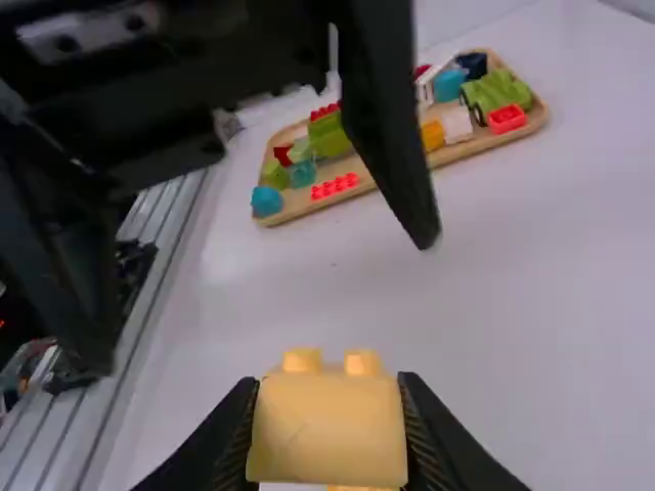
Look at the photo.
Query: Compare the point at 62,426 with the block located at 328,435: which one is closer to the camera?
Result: block located at 328,435
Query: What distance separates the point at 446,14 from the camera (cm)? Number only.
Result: 69.9
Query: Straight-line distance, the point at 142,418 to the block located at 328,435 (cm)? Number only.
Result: 37.6
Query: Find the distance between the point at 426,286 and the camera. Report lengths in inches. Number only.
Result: 14.0
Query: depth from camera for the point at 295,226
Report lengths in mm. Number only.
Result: 503
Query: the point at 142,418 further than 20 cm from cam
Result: yep
